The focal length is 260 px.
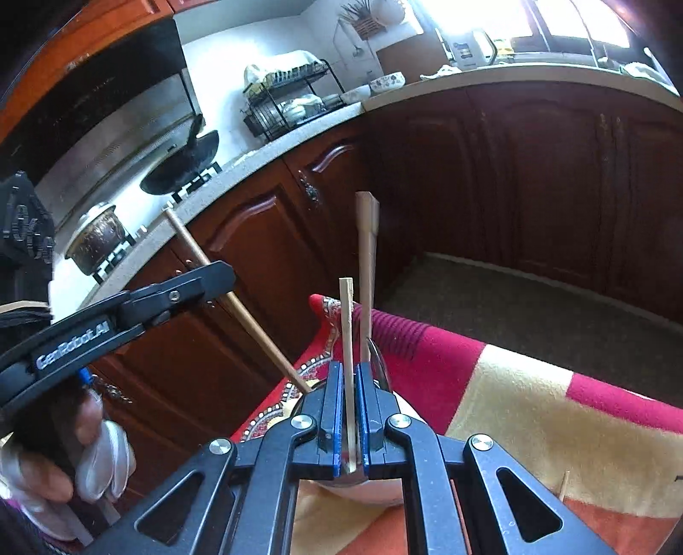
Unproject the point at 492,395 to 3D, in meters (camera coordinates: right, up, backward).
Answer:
(0.134, -0.083, -0.200)

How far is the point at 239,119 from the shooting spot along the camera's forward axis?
94.4cm

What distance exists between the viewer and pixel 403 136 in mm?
750

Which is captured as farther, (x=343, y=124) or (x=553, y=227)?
(x=343, y=124)

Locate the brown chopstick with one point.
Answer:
(239, 308)

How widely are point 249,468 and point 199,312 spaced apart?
66.5 centimetres

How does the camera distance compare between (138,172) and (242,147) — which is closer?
(138,172)

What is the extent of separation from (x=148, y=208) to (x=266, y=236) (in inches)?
25.61

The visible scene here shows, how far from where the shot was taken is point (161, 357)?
57.7 cm

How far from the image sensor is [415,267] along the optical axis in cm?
117.8

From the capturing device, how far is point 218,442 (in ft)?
0.218

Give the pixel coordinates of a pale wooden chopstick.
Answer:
(347, 333)

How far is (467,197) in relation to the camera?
777mm

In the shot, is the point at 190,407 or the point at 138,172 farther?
the point at 138,172

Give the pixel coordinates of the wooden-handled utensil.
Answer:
(367, 256)

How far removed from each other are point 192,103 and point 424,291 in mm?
1285

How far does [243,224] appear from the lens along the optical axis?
64.4 cm

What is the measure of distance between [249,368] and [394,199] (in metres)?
0.826

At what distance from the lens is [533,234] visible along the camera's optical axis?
0.682 metres

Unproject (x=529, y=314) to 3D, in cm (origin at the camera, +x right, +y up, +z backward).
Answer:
(64.7, -3.5, -75.2)
